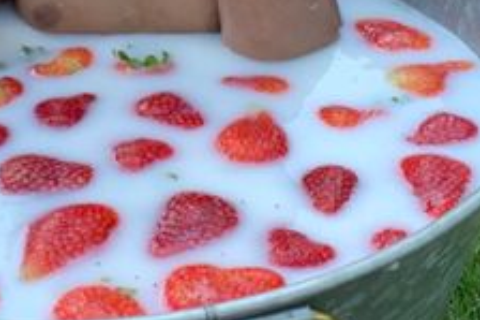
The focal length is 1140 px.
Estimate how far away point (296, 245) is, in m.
0.47
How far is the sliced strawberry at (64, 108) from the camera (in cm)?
59.6
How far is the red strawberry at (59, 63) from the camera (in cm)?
63.9
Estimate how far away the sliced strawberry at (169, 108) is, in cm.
58.5
